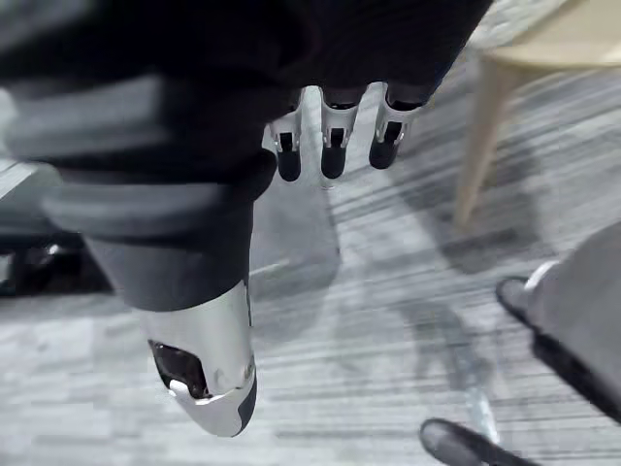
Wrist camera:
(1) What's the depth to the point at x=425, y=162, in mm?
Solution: 586 mm
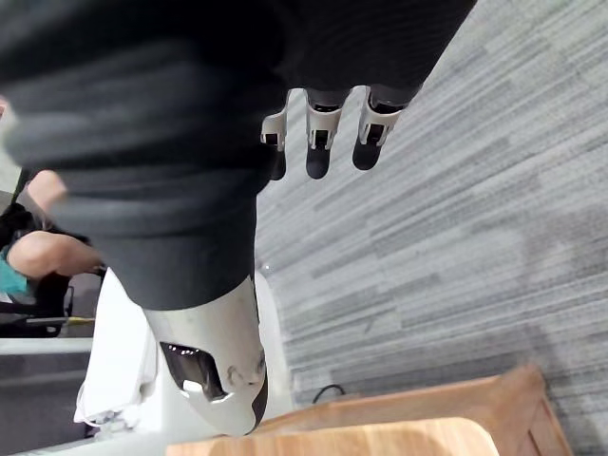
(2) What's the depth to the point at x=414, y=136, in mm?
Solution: 766 mm
